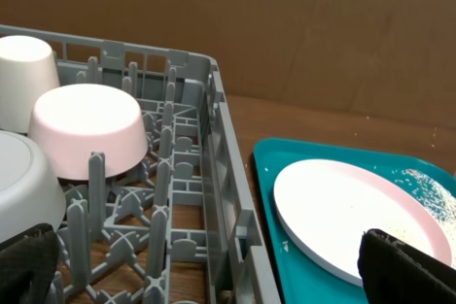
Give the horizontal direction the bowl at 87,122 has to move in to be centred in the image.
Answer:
Right.
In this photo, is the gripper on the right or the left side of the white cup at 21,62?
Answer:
Right.
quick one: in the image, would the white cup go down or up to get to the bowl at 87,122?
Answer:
Down.
